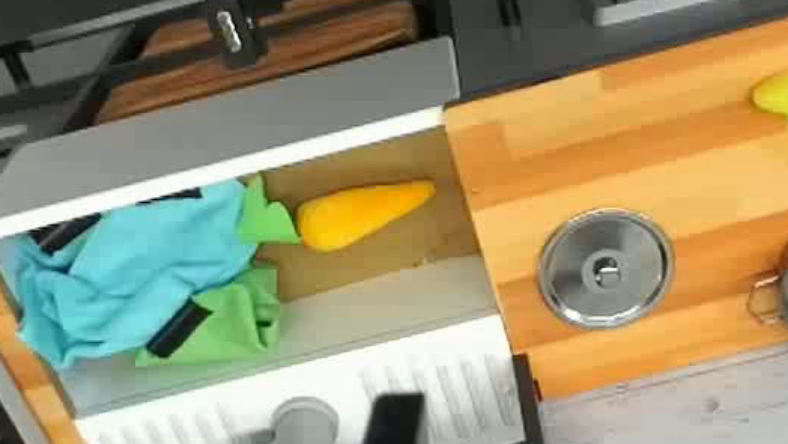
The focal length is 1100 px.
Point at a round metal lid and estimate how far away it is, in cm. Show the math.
Pixel: (608, 250)
Edges: (539, 268), (672, 268)
Size in the image = 672 - 539 = 133 px
True size ≈ 9.9 cm
Depth = focal length * true size / size in the image = 1100 * 9.9 / 133 = 81.9 cm
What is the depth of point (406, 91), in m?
0.821
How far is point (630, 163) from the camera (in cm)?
76.8
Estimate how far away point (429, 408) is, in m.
0.865
